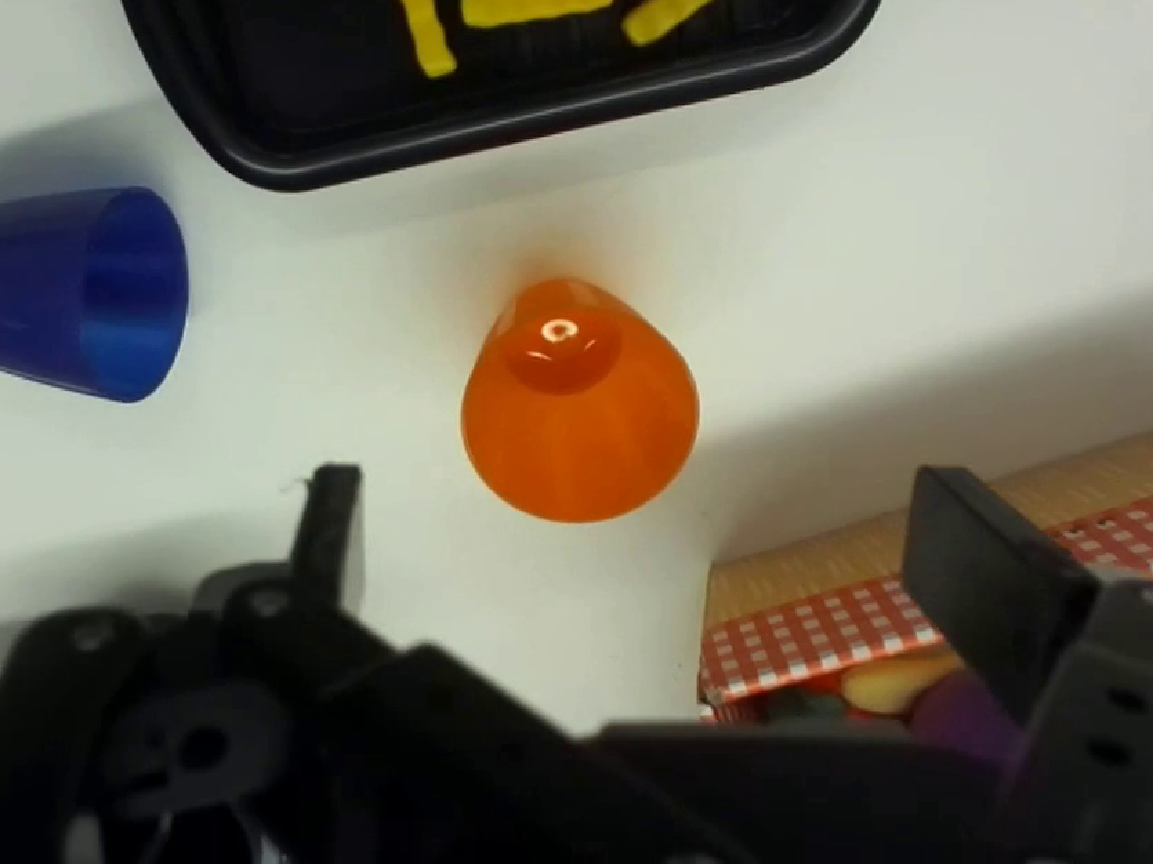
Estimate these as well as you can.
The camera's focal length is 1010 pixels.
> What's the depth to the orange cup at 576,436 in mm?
About 353 mm
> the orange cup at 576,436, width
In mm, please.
About 80 mm
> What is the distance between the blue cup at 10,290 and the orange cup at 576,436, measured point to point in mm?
About 199 mm
